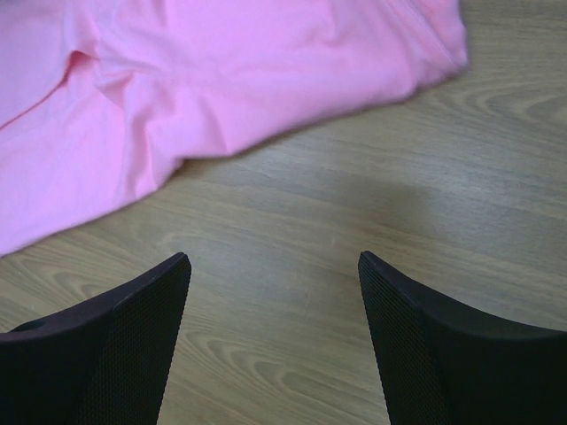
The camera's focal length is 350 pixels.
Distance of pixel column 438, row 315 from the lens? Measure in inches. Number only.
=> 3
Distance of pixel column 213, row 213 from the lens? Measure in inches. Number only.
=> 10
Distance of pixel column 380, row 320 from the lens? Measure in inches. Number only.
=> 5
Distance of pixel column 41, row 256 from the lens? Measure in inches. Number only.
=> 13
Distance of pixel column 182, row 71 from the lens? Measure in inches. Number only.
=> 10
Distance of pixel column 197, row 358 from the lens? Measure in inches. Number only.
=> 11
